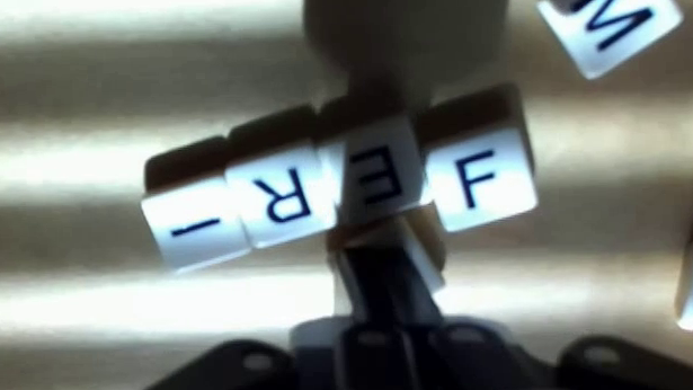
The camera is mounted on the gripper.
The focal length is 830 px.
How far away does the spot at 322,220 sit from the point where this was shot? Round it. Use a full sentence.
From the lens, the spot at 322,220 is about 17 cm away.
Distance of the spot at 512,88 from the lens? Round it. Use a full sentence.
The range from the camera to the spot at 512,88 is 16 cm.
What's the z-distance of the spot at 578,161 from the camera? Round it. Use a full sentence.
From where the picture was taken, the spot at 578,161 is about 17 cm away.
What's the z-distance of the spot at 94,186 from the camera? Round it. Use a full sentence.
Relative to the camera, the spot at 94,186 sits at a depth of 17 cm.
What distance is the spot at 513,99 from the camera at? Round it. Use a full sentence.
The estimated depth of the spot at 513,99 from the camera is 16 cm.
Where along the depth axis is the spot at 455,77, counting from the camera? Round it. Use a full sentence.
From the viewpoint of this photo, the spot at 455,77 is 16 cm away.
